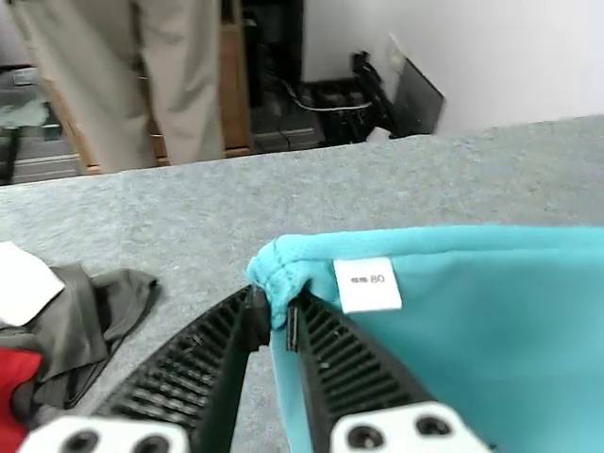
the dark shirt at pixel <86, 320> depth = 41.2 centimeters.
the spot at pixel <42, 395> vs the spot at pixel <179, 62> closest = The spot at pixel <42, 395>.
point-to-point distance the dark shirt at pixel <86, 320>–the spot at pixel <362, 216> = 32.6 centimeters.
